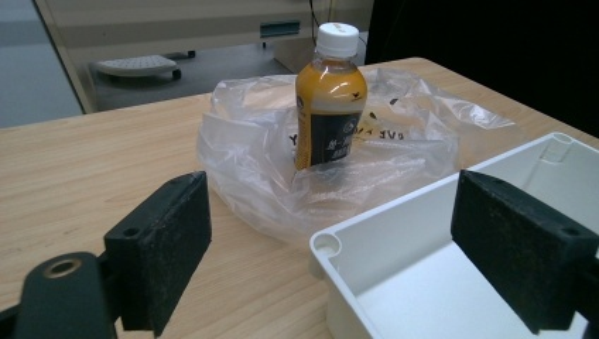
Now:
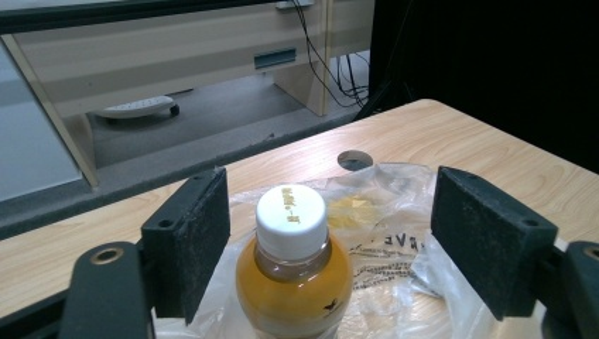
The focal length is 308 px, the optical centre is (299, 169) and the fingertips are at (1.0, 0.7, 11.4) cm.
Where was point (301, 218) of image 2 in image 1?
[345, 31]
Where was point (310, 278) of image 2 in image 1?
[344, 76]
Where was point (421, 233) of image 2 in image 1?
[407, 130]
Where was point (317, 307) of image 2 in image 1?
[348, 92]
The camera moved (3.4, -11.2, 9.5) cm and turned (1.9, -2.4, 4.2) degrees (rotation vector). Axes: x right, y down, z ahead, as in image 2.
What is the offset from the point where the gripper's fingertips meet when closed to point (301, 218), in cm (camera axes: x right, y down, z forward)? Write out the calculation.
Same point in image 1: (345, 31)
Lens distortion: small
With the camera's turn undone = (345, 31) rotated by (-1.9, 2.4, -4.2) degrees = (348, 39)
Shift in y = 39 - 218 = -179 px
Pixels from centre = 39 - 169 = -130 px
Depth = (focal length · move down - pixels from centre · move ahead) / shift = (308 · (-11.2) - (-130) · 9.5) / (-179) = (-3449.6 - (-1235)) / (-179) = -2214.6 / (-179) = 12.4 cm
Right of the camera = (x - centre x) · depth / focal length = (301 - 299) · 12.4 / 308 = 0.1 cm
Down from the camera = (y - centre y) · depth / focal length = (218 - 169) · 12.4 / 308 = 2.0 cm
Offset = (right, down, depth) - fingertips = (0.1, 2.0, 12.4) - (1.0, 0.7, 11.4) = (-0.9, 1.3, 1.0) cm
If I closed now, would that point be between the fingertips? maybe
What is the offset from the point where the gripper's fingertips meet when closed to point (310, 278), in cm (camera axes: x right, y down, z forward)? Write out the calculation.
Same point in image 1: (344, 76)
Lens distortion: small
With the camera's turn undone = (344, 76) rotated by (-1.9, 2.4, -4.2) degrees = (350, 83)
Shift in y = 83 - 278 = -195 px
Pixels from centre = 83 - 169 = -86 px
Depth = (focal length · move down - pixels from centre · move ahead) / shift = (308 · (-11.2) - (-86) · 9.5) / (-195) = (-3449.6 - (-817)) / (-195) = -2632.6 / (-195) = 13.5 cm
Right of the camera = (x - centre x) · depth / focal length = (310 - 299) · 13.5 / 308 = 0.5 cm
Down from the camera = (y - centre y) · depth / focal length = (278 - 169) · 13.5 / 308 = 4.8 cm
Offset = (right, down, depth) - fingertips = (0.5, 4.8, 13.5) - (1.0, 0.7, 11.4) = (-0.5, 4.1, 2.1) cm
If I closed now, would that point be between the fingertips? no
